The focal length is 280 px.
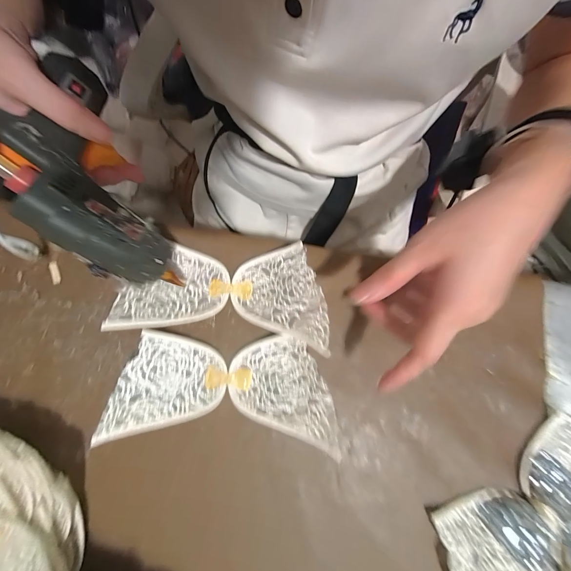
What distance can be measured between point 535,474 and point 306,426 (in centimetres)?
21.0

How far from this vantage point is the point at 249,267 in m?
0.307

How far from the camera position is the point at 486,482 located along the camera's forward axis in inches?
10.34

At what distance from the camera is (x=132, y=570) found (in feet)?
0.822

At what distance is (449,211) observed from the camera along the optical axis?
0.633 feet

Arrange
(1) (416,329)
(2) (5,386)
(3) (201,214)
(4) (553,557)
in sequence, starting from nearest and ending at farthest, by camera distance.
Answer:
(1) (416,329) < (4) (553,557) < (2) (5,386) < (3) (201,214)

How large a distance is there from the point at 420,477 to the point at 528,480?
92mm

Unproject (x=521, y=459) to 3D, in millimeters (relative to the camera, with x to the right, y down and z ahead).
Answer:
(218, 161, 263)

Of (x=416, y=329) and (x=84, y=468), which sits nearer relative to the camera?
(x=416, y=329)

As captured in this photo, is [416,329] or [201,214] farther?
[201,214]

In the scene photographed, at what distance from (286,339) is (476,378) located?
19.4 cm

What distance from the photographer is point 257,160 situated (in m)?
0.346

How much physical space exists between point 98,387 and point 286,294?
21.0cm

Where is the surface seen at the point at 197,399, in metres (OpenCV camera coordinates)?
(-0.087, 0.112, 0.280)

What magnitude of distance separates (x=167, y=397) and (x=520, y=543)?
1.096 ft

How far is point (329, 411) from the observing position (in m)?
0.249

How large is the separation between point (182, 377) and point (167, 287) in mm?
94

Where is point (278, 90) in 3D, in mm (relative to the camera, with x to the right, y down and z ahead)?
(-6, -177, 258)

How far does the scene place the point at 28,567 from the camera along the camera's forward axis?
0.227 meters

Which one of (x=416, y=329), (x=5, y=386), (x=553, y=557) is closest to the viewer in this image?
(x=416, y=329)

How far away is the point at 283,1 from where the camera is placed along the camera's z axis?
0.636 ft

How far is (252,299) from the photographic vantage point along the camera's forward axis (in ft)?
0.989

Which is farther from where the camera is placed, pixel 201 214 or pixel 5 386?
pixel 201 214
